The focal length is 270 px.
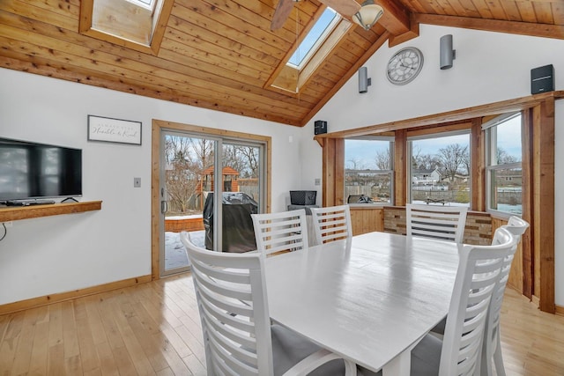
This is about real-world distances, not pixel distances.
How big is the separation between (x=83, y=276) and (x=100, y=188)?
97cm

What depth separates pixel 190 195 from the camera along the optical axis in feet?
12.5

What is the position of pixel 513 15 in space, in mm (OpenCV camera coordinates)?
(2372, -1771, 2725)

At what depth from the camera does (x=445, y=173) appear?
14.4 ft

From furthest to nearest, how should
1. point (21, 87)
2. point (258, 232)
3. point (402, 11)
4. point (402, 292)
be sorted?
point (402, 11) → point (21, 87) → point (258, 232) → point (402, 292)

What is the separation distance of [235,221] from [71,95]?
2605mm

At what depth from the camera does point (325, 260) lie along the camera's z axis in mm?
1758

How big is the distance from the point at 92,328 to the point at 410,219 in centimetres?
305

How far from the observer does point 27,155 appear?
2.40 meters

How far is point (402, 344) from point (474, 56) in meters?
3.54

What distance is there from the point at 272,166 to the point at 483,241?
331 centimetres

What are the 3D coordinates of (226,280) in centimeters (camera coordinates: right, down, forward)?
(-17, 29, 84)

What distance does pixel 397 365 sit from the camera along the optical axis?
0.81 m

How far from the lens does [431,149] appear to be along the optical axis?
4.51 m

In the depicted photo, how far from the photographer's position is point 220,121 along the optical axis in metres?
4.05

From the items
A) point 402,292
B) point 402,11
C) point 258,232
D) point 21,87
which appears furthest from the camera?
point 402,11

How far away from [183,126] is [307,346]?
3248mm

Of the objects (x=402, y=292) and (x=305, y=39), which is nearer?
(x=402, y=292)

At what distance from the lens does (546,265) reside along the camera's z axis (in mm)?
2602

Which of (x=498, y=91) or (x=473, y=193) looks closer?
(x=498, y=91)

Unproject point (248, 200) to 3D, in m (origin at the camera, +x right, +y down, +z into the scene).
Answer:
(-0.58, 0.21, 4.51)

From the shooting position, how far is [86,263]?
2.93 meters

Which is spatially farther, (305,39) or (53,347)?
(305,39)
